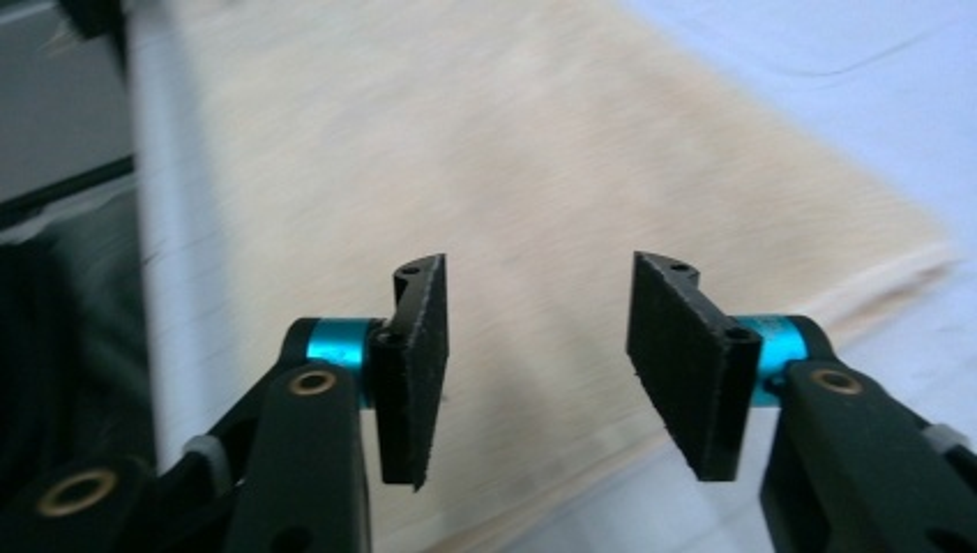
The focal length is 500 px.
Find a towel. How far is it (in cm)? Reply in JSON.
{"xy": [462, 173], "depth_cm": 20.7}
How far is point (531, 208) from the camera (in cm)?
19.1
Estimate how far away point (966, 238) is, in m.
0.160
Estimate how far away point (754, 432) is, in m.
0.119
